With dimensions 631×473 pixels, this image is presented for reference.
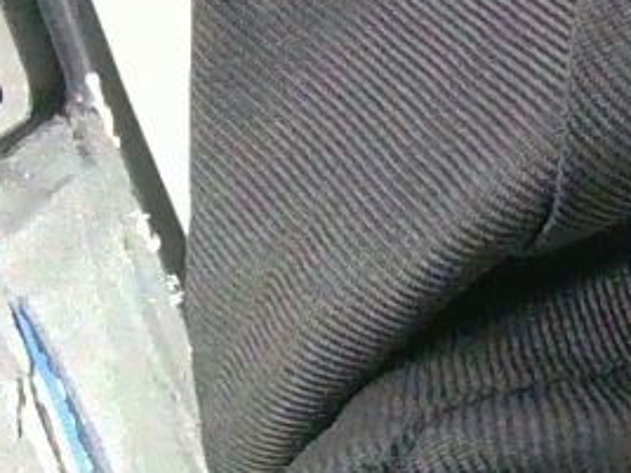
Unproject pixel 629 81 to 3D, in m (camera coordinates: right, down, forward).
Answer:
(0.036, -0.018, 0.112)

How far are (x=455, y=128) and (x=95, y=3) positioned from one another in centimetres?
15.0

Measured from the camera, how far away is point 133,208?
258 mm

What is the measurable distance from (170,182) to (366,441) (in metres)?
0.15

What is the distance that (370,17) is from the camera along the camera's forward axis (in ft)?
0.45

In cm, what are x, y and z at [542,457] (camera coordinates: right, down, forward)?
(2.3, 2.3, 10.1)

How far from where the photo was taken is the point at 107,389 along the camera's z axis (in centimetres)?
28.1

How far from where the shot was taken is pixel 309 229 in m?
0.13

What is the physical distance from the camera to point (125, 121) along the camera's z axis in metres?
0.25

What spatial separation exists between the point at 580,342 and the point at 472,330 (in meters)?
0.01

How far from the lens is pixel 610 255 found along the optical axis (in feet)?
0.39

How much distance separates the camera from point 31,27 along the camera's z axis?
262 mm

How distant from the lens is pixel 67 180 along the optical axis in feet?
0.89

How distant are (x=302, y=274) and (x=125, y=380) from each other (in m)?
0.16

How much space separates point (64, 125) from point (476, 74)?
0.539ft

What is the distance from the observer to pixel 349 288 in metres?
0.12

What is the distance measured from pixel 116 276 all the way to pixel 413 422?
170mm

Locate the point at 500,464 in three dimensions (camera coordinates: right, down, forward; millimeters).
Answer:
(19, 23, 102)
